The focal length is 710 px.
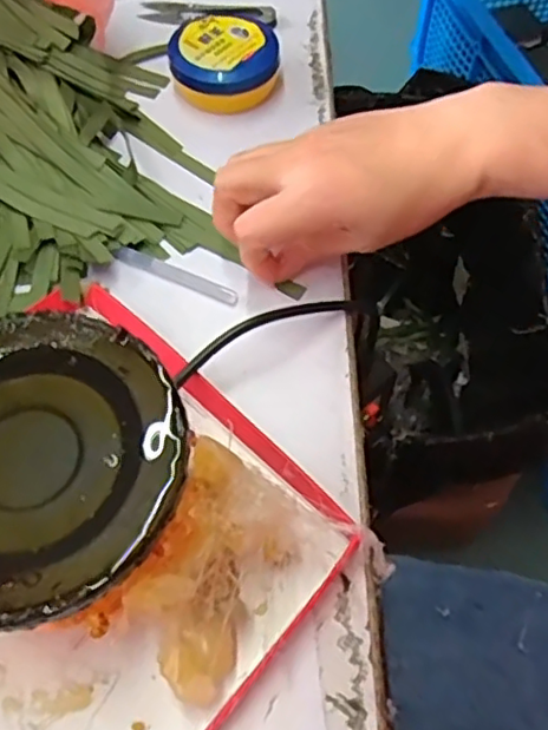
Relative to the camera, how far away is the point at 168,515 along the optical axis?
258mm

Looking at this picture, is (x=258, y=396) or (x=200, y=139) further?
(x=200, y=139)

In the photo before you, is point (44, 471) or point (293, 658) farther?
point (293, 658)

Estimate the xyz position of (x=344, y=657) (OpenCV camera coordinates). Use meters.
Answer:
(0.030, 0.121, 0.306)

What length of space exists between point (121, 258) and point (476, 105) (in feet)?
0.685

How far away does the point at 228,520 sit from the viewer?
0.281 m

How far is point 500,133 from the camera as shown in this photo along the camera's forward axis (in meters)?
0.324

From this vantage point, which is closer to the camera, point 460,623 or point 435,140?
point 435,140

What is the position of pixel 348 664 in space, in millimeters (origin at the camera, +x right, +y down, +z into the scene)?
(31, 123, 305)

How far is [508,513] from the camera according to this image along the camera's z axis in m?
1.134

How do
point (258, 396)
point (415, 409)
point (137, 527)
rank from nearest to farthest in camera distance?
point (137, 527)
point (258, 396)
point (415, 409)

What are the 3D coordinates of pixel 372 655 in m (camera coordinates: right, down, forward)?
(0.042, 0.120, 0.307)

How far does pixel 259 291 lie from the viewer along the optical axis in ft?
1.289

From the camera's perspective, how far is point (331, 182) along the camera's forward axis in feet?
1.095

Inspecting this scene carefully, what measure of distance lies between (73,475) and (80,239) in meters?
0.171

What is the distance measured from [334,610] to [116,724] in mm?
96

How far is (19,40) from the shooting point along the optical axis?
471 mm

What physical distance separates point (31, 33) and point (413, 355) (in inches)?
28.82

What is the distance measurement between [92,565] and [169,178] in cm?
26.6

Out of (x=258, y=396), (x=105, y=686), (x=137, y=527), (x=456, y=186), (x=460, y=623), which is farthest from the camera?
(x=460, y=623)

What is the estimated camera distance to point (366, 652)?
307 millimetres

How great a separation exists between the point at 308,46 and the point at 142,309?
24.7cm

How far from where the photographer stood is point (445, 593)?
0.431 meters
